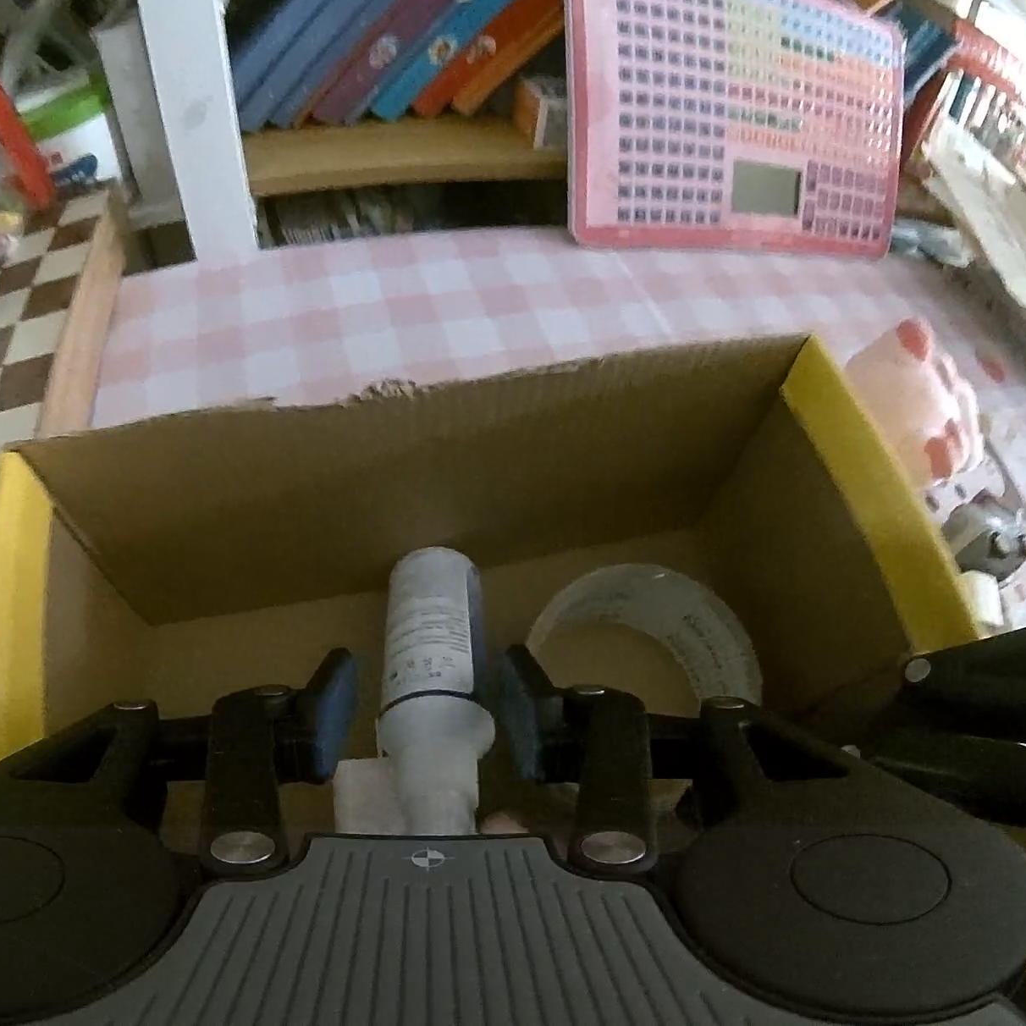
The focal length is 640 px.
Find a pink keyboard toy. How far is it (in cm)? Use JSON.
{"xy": [734, 96], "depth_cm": 32.4}
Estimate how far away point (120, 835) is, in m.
0.058
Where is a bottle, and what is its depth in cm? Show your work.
Pixel: (433, 629)
Opposite edges: (381, 691), (476, 691)
Size in the image = 476 - 381 = 95 px
Physical size ~ 2.7 cm
Depth = focal length * physical size / size in the image = 640 * 2.7 / 95 = 18.2 cm
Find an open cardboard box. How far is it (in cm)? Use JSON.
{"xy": [395, 468], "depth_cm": 17.6}
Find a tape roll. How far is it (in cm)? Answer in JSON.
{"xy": [649, 629], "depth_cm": 23.1}
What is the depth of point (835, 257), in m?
0.408
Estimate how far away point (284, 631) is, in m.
0.235
